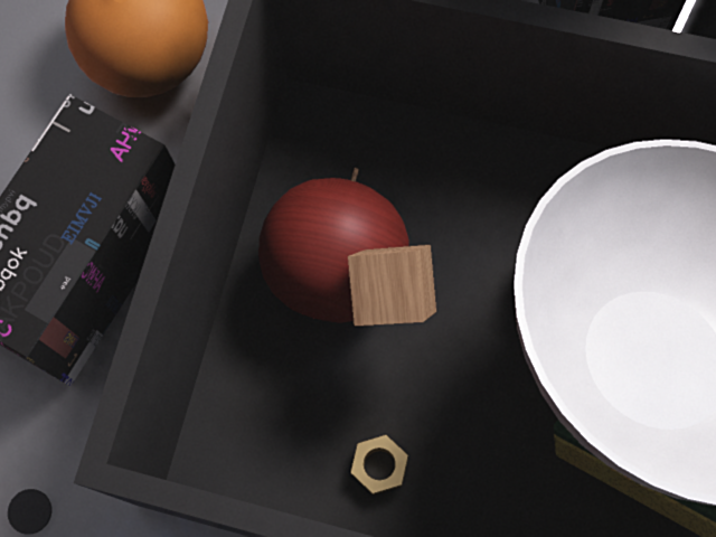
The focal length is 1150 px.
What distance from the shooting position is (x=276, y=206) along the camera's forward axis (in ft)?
1.87

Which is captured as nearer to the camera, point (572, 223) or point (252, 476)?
point (572, 223)

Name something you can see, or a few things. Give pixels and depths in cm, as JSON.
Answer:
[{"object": "bowl", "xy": [668, 318], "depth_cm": 54.5}, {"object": "block", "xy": [392, 285], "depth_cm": 51.4}, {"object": "nut", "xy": [373, 448], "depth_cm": 57.9}, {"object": "coin", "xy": [29, 511], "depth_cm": 59.1}]

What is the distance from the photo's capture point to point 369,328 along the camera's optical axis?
61.0 cm

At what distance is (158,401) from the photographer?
0.54 m

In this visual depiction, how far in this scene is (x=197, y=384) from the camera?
60.5 centimetres

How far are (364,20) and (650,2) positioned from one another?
14.5 centimetres

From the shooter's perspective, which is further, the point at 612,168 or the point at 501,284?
the point at 501,284

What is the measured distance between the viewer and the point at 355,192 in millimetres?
559

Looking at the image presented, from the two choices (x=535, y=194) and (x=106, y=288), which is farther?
(x=535, y=194)

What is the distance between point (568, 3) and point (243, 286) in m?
0.22

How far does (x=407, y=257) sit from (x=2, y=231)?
0.20 meters

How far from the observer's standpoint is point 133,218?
0.57 metres

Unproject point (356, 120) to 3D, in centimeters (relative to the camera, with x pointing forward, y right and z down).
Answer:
(64.3, -0.1, -8.3)

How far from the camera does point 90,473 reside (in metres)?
0.48

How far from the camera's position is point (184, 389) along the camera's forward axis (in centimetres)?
58.4

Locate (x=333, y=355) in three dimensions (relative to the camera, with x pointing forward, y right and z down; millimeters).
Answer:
(606, -13, 46)

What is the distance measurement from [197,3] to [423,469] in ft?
0.90
